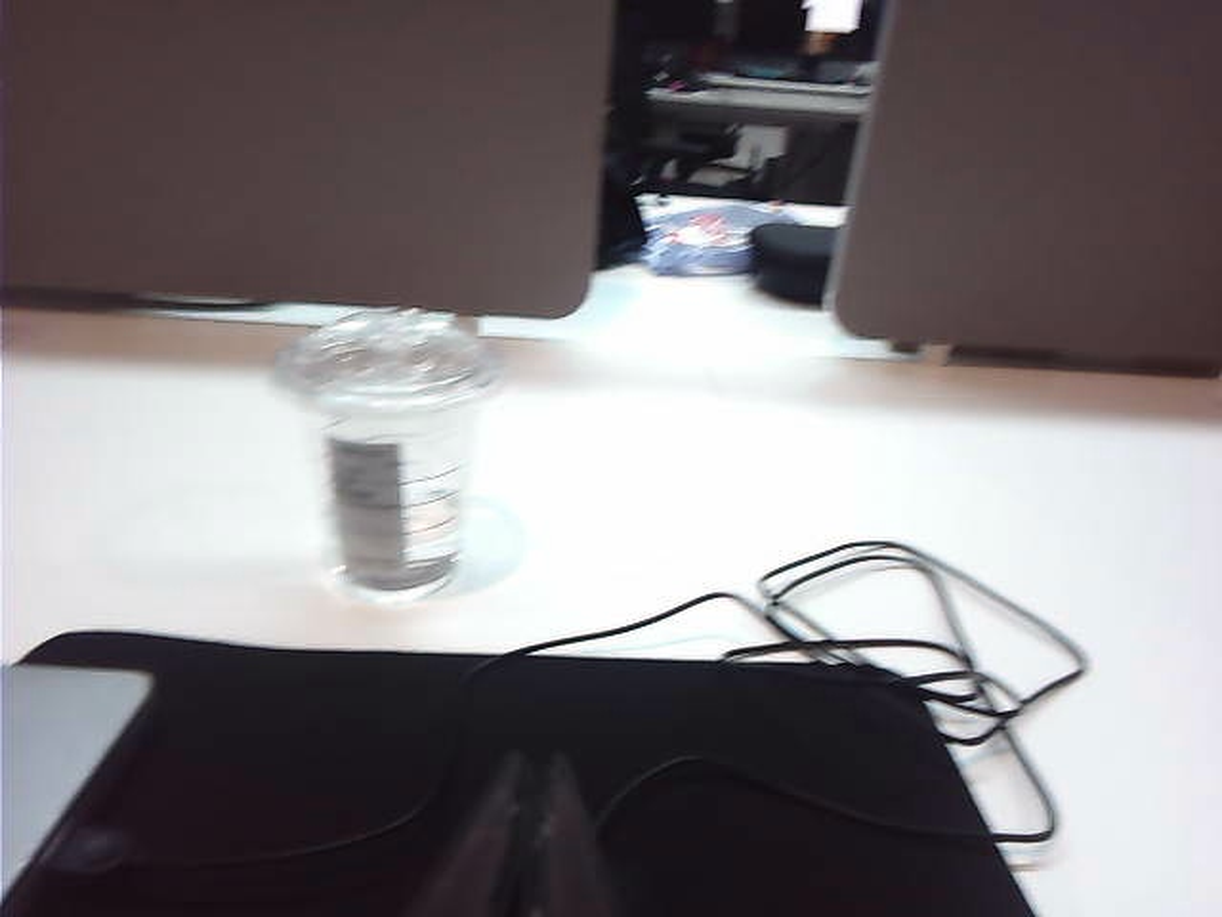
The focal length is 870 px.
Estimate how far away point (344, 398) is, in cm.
34.1
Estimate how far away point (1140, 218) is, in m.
0.71
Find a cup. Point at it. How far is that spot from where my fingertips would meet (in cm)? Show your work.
Where the fingertips would meet: at (540, 794), depth ≈ 9.6 cm
Cup: at (392, 383), depth ≈ 35.2 cm
Forward = object depth - fingertip depth = 35.2 - 9.6 = 25.6 cm
Right of the fingertips ≈ -8.4 cm
Down from the fingertips ≈ -6.7 cm
Straight-line distance = √(forward² + right² + down²) = √(25.6² + (-8.4)² + (-6.7)²) = 27.8 cm
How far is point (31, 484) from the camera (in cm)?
45.9
